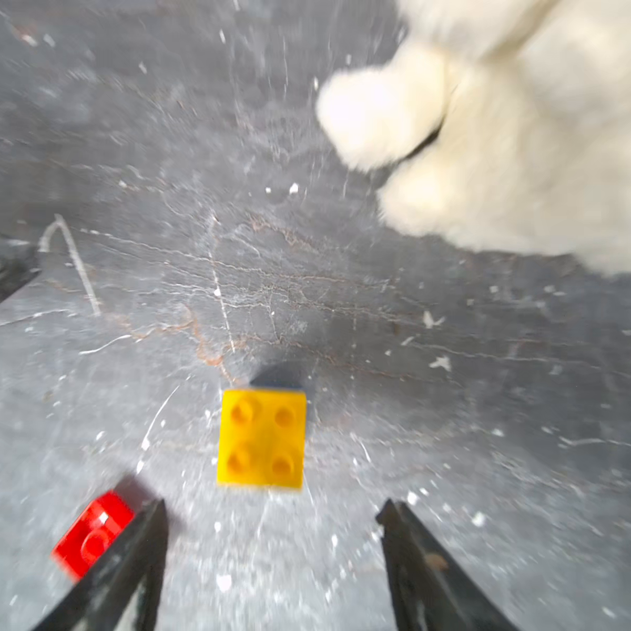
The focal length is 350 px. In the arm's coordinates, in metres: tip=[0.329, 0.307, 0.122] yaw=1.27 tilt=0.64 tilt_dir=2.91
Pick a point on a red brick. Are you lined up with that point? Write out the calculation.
Red brick: pixel (91, 533)
Spot straight below the gripper: (286, 482)
Gap right in the image ≈ -0.103 m
Gap up in the image ≈ -0.040 m
Image right, in the arm's axes = (cos(yaw), sin(yaw)) = (cos(1.27), sin(1.27)) = (0.296, 0.955)
Image up, in the arm's axes = (-sin(yaw), cos(yaw)) = (-0.955, 0.296)
Move = gap right × image right + gap up × image up = -0.103 × (0.296, 0.955) + (-0.040) × (-0.955, 0.296) = (0.008, -0.110) m
Goal = tip + move = (0.329, 0.307) + (0.008, -0.110) = (0.337, 0.197) m
Distance to move = √(0.008² + (-0.110)²) = 0.110 m
Lined up (within 0.02 m)? 0.110 ≥ 0.02, so no
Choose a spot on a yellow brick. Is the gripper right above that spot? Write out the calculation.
Yellow brick: pixel (263, 440)
Spot straight below the gripper: (286, 482)
Gap right in the image ≈ -0.009 m
Gap up in the image ≈ 0.014 m
Image right, in the arm's axes = (cos(yaw), sin(yaw)) = (cos(1.27), sin(1.27)) = (0.296, 0.955)
Image up, in the arm's axes = (-sin(yaw), cos(yaw)) = (-0.955, 0.296)
Move = gap right × image right + gap up × image up = -0.009 × (0.296, 0.955) + 0.014 × (-0.955, 0.296) = (-0.016, -0.004) m
Goal = tip + move = (0.329, 0.307) + (-0.016, -0.004) = (0.313, 0.303) m
Distance to move = √((-0.016)² + (-0.004)²) = 0.016 m
Lined up (within 0.02 m)? 0.016 < 0.02, so yes
